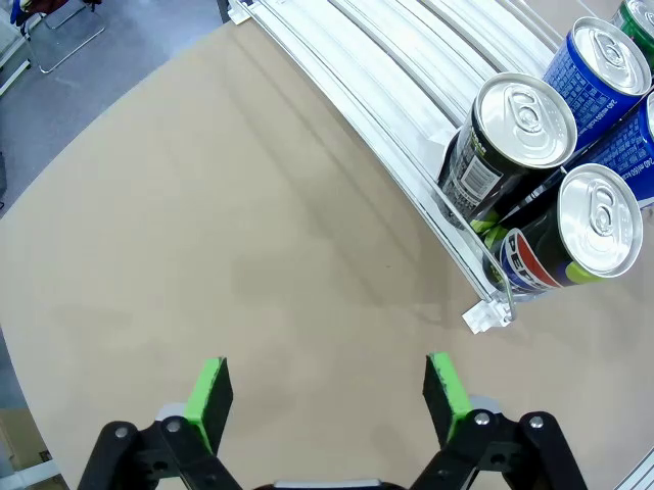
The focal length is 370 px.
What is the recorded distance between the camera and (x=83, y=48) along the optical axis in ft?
5.009

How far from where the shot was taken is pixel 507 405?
9.20 inches

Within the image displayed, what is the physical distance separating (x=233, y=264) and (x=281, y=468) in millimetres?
162

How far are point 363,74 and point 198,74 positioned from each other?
0.159m

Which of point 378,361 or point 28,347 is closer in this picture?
point 378,361

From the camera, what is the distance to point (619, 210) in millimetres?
129

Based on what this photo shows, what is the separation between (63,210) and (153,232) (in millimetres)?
126

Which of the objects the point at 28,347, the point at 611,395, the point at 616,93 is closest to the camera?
the point at 616,93

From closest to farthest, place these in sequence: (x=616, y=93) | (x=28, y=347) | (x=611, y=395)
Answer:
(x=616, y=93) → (x=611, y=395) → (x=28, y=347)

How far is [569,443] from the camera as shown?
0.220 m

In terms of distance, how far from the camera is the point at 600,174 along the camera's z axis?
132 millimetres

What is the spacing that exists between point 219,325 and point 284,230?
8.8cm

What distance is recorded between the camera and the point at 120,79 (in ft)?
4.677

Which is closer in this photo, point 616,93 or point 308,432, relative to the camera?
point 616,93

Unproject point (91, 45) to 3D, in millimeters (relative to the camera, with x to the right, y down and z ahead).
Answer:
(-1323, -1130, 1521)

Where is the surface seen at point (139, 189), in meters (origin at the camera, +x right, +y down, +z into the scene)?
(-0.170, -0.053, 0.298)

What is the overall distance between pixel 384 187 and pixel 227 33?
231 mm

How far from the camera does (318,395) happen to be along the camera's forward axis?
252mm

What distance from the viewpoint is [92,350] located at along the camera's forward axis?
277 mm

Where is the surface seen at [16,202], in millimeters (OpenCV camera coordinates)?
(-371, -54, 322)

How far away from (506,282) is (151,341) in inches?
10.58

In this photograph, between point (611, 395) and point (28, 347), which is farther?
point (28, 347)

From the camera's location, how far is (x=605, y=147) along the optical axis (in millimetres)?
160
